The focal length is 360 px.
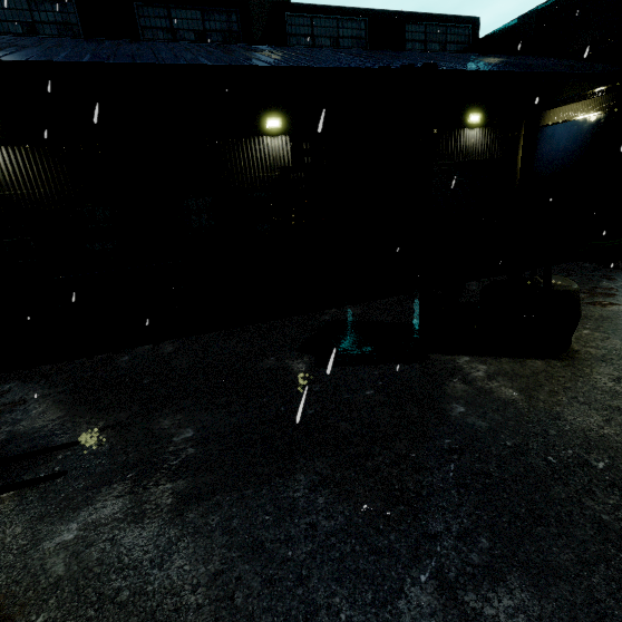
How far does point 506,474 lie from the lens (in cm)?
364

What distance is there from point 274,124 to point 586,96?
44.5 feet

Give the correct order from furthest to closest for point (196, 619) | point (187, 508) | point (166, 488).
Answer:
1. point (166, 488)
2. point (187, 508)
3. point (196, 619)

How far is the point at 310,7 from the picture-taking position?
16.2m

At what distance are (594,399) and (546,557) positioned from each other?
113 inches

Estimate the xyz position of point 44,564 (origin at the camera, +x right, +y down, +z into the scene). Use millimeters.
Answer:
(-2394, 2281, 3058)

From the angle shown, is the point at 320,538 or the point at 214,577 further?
the point at 320,538

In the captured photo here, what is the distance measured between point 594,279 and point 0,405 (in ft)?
46.9

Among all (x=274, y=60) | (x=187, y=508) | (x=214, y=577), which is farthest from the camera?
(x=274, y=60)

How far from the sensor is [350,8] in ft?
55.0

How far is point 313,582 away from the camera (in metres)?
2.73

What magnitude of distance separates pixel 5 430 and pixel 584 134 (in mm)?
22083

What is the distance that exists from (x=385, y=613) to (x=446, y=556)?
0.71m

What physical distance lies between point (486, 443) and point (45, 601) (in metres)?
4.49

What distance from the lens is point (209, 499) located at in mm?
3625

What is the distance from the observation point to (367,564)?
9.29ft

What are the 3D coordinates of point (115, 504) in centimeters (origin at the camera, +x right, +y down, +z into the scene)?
(-208, 207, 367)

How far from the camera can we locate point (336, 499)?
3.49 meters

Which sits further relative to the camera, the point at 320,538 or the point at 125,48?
the point at 125,48

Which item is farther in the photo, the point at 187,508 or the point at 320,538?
the point at 187,508

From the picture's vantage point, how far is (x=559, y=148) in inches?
682

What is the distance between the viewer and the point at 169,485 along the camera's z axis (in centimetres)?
387

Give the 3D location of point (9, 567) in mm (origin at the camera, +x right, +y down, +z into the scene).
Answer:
(-2704, 2311, 3054)
